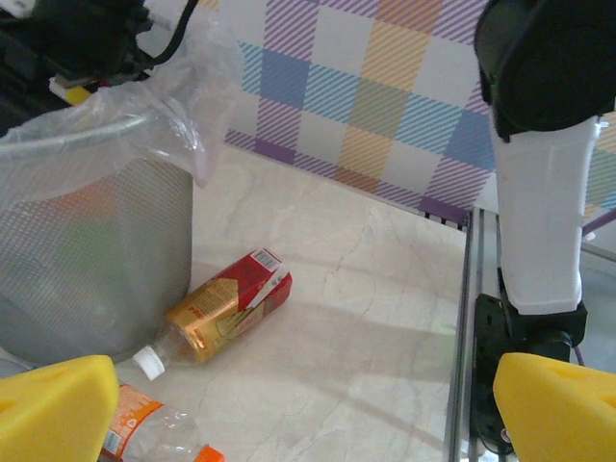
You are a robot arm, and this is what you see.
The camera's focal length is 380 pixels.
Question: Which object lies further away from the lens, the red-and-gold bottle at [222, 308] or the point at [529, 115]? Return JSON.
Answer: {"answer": "red-and-gold bottle at [222, 308]"}

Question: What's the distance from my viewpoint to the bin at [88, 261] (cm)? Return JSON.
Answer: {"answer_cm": 28.4}

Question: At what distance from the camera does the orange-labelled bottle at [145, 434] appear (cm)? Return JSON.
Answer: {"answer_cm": 30.2}

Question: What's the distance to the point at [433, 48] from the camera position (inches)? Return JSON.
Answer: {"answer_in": 22.0}

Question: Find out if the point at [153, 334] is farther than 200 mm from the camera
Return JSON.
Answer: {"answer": true}

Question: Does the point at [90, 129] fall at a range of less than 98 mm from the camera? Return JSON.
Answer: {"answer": false}

